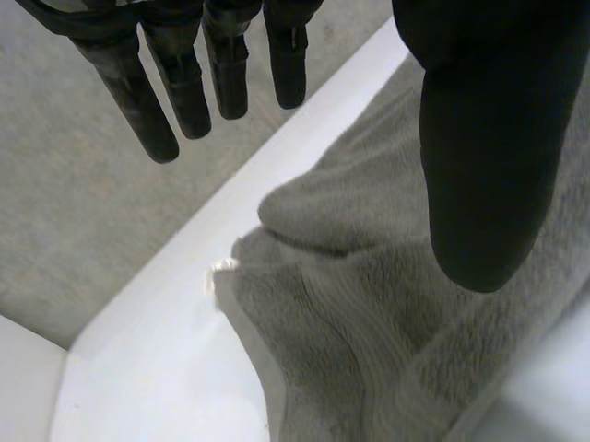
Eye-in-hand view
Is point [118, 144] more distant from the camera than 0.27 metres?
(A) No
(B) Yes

B

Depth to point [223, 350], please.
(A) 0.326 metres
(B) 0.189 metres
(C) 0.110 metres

A

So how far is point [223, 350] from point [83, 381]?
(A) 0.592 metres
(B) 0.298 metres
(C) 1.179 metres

B

